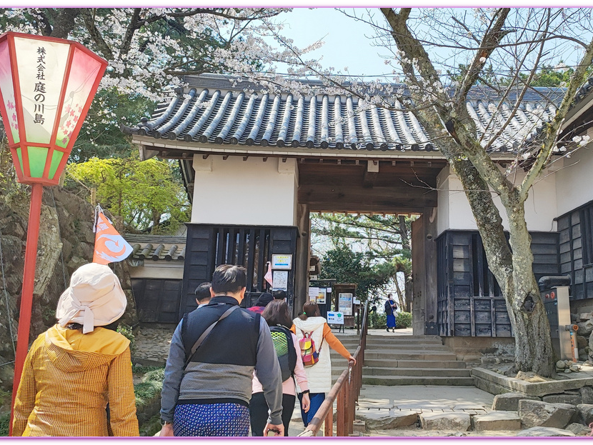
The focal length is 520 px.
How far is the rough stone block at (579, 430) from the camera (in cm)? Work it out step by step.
Edges: (567, 425), (589, 434)
Real span ≈ 26.4 cm
Span in the image = sqrt((589 - 567)^2 + (434 - 425)^2) = 24 px
Depth = focal length * real span / span in the image = 520 * 26.4 / 24 = 572.0 cm
